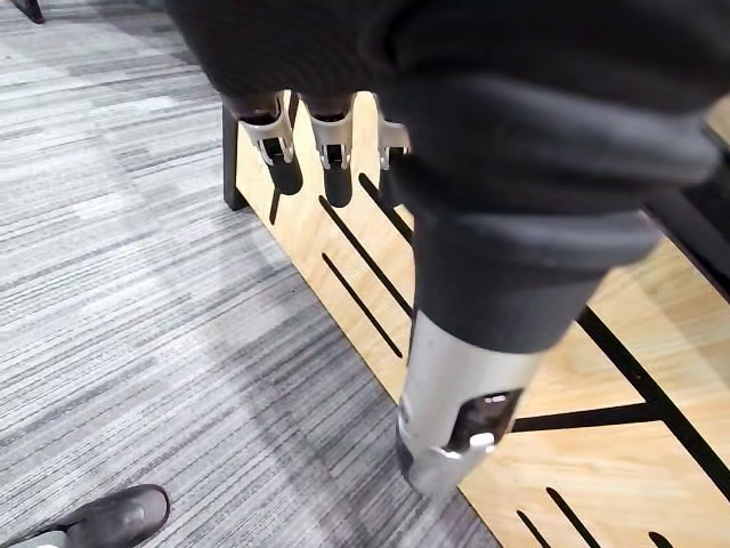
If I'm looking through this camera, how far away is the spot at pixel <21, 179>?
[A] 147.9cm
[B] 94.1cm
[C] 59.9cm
C
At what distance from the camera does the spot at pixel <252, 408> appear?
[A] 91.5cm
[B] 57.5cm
B
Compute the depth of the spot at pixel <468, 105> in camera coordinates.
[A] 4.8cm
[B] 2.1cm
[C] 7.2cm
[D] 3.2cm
A
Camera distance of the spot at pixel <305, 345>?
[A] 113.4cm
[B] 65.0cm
B
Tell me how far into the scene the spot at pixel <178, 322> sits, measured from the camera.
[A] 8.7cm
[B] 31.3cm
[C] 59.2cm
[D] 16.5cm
C
